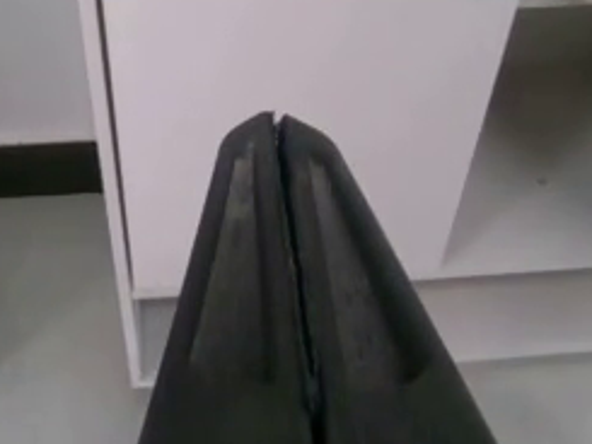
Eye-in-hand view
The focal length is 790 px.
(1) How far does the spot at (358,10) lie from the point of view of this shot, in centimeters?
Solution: approx. 52.8 centimeters
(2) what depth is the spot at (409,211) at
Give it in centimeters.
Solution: approx. 69.1 centimeters
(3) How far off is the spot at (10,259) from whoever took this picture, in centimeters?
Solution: approx. 93.3 centimeters
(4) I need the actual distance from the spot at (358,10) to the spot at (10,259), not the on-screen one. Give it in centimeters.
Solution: approx. 59.2 centimeters
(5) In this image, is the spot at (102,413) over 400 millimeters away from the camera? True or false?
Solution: true
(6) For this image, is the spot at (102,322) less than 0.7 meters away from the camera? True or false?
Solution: false
